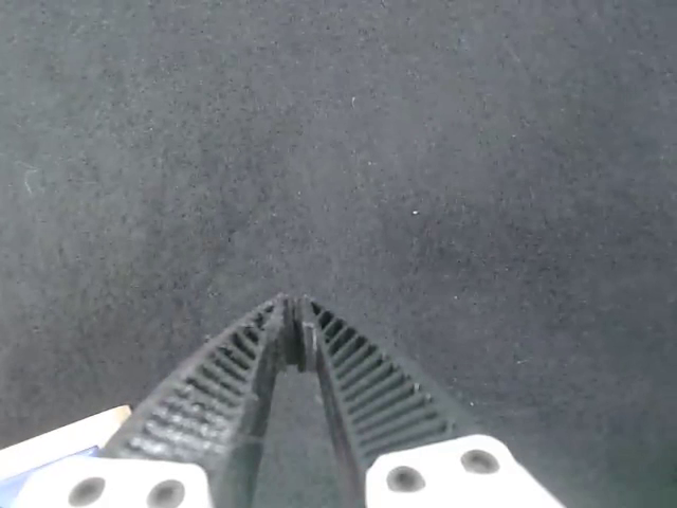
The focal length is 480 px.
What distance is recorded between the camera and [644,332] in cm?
15.5

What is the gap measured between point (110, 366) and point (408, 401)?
129 mm

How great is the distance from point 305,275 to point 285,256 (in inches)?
0.40

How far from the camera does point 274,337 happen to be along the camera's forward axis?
0.112 meters

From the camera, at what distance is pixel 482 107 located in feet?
0.551

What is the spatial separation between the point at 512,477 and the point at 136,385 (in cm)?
14.2

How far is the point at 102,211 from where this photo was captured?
182mm

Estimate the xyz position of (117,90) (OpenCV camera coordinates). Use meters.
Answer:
(-0.082, -0.060, 0.185)

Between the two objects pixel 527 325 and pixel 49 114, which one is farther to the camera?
pixel 49 114

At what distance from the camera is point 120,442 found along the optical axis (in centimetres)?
8.1

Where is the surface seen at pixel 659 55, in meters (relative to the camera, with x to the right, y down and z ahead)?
(0.110, -0.065, 0.162)

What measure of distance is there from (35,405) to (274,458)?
0.303 ft

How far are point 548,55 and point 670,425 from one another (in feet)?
0.420

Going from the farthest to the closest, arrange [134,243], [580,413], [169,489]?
[134,243]
[580,413]
[169,489]

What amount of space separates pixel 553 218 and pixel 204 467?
13.4 centimetres

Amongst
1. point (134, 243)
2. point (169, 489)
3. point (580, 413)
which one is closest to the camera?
point (169, 489)

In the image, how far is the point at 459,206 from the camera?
166 millimetres

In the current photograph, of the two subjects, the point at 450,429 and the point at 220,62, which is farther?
the point at 220,62

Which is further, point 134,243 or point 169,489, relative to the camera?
point 134,243

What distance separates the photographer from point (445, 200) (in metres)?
0.167

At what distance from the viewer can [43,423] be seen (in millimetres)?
178

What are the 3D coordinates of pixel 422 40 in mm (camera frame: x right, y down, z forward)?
(32, -74, 173)

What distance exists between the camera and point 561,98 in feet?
0.540
